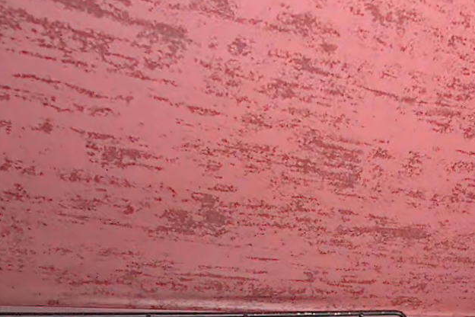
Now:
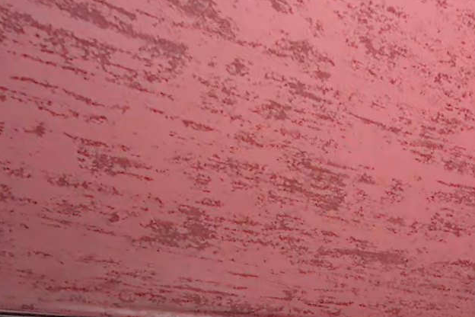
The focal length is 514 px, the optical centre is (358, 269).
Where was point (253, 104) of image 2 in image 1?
[259, 84]
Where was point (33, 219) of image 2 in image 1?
[49, 216]
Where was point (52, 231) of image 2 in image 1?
[69, 227]
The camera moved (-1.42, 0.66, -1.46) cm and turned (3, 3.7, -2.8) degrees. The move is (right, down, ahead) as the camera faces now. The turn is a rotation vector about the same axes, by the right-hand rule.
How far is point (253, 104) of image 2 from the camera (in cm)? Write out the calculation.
In image 1: (259, 84)
Lens distortion: small, but non-square pixels can throw off triangulation
Depth by eye ≈ 46.4 cm
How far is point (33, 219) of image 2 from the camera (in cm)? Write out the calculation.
In image 1: (49, 216)
Lens distortion: small
Without the rotation = (49, 216) rotated by (-3, -3.7, 2.8) degrees = (6, 225)
Disparity in x = 6 − 33 = -27 px
Pixels from centre = 6 − 358 = -352 px
Depth = (focal length × move right − pixels from centre × move ahead) ÷ disparity = (514 × (-1.42) − (-352) × (-1.46)) ÷ (-27) = (-729.88 − 513.92) ÷ (-27) = -1243.8 ÷ (-27) = 46.1 cm
